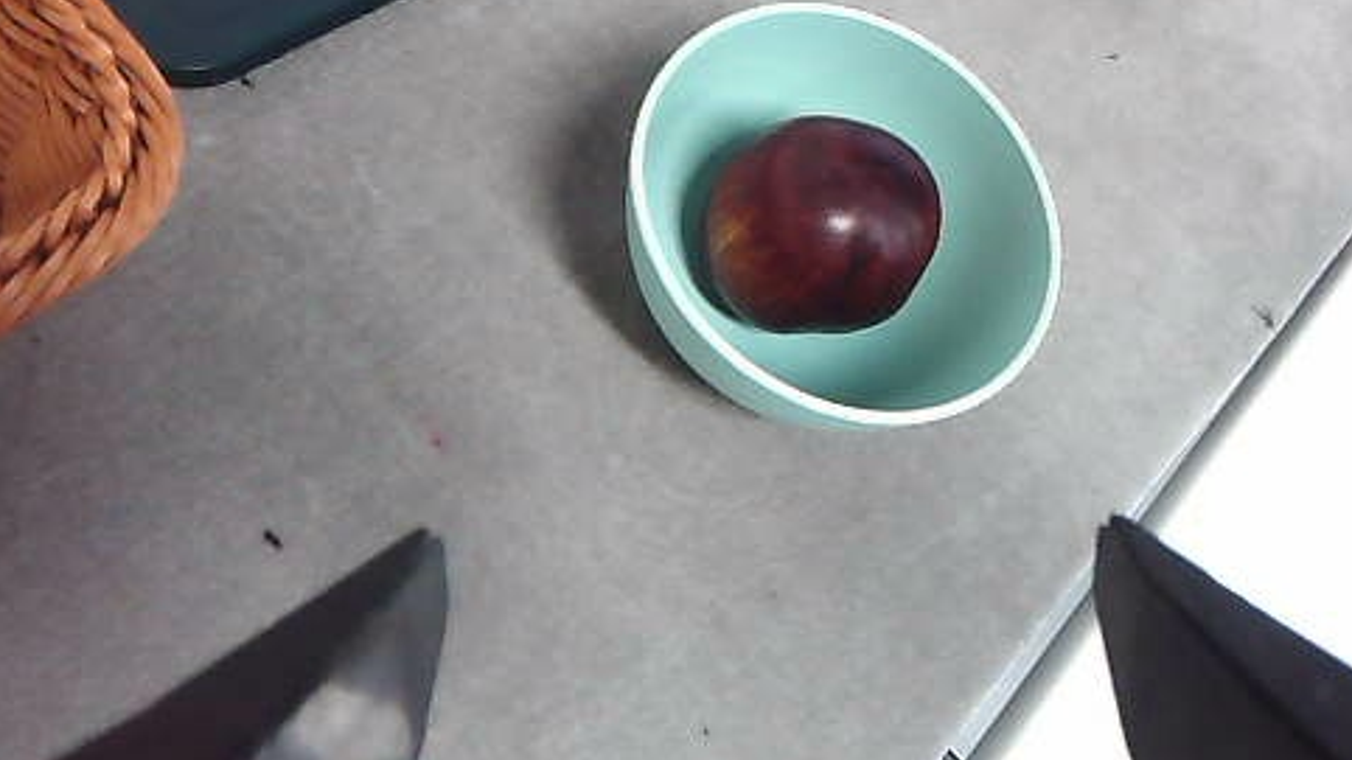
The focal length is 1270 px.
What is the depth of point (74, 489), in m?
0.285
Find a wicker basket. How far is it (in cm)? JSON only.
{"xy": [21, 124], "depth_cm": 27.8}
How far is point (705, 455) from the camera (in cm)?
34.4
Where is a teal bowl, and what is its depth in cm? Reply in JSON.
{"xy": [775, 63], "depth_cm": 36.8}
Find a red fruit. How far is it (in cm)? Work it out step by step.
Location: (826, 211)
Edges: (708, 224), (938, 224)
Apparent size = 938 − 708 = 230 px
Actual size ≈ 6.1 cm
Depth = focal length × actual size / apparent size = 1270 × 6.1 / 230 = 33.7 cm
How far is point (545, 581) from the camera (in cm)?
31.4
